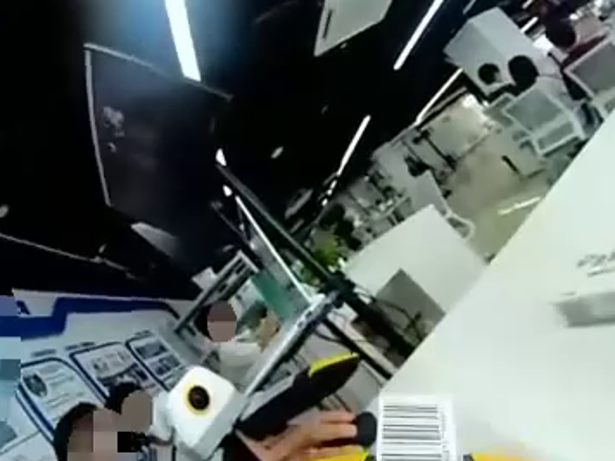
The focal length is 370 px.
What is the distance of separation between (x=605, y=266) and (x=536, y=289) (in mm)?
139

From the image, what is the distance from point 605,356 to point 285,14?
3298 mm

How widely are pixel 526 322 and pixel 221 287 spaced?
481.9 centimetres

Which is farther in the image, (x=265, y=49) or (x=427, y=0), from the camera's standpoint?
(x=427, y=0)

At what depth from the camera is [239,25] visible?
256.0 cm

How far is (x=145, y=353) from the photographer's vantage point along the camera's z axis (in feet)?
11.200

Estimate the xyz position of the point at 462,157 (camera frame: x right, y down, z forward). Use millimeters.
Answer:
(2018, -1036, 4593)

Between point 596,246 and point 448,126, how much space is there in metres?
5.068

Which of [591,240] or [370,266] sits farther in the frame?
[370,266]

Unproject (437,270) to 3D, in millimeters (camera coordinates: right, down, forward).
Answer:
(740, 221, 1987)

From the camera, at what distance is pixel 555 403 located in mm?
204

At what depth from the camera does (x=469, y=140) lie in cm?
461.3

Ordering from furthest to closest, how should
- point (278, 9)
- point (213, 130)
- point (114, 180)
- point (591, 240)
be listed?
point (278, 9)
point (114, 180)
point (213, 130)
point (591, 240)

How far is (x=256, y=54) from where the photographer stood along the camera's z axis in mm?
3030

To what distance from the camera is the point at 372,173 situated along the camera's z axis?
5.339 m

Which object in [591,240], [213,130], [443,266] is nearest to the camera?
[591,240]

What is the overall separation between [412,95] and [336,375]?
202.82 inches

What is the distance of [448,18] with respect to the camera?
4.207 meters

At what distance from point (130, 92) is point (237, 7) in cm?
217.1

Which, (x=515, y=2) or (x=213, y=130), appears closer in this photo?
(x=213, y=130)

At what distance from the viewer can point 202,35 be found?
238.5cm

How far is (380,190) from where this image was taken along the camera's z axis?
5299 mm

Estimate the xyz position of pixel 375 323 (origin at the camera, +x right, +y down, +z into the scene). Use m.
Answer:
(0.170, 0.235, 0.893)
